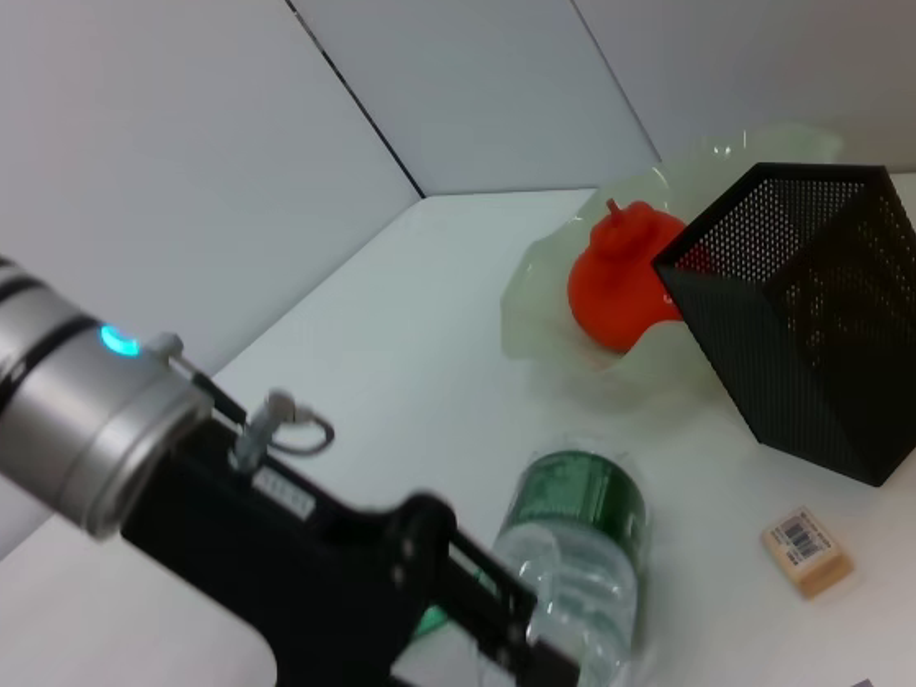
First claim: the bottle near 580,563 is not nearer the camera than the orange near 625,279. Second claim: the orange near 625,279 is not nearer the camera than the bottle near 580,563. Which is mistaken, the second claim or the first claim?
The first claim.

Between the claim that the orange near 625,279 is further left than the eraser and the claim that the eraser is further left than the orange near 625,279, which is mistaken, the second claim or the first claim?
The second claim.

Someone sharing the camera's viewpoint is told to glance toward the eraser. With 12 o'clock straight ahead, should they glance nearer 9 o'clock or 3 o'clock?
3 o'clock.

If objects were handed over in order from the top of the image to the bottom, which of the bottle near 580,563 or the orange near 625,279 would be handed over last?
The bottle.

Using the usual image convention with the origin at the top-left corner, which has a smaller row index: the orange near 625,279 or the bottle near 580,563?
The orange.

